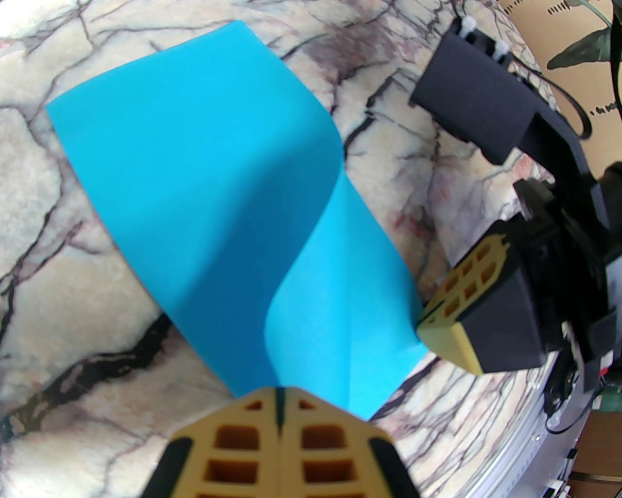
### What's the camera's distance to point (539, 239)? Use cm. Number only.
9.1

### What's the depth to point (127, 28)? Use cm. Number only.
11.2

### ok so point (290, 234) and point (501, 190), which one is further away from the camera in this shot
point (501, 190)

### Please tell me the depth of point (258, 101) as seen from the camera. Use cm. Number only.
12.8

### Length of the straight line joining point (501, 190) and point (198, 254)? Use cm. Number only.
21.8

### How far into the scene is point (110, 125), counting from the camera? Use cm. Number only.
10.6

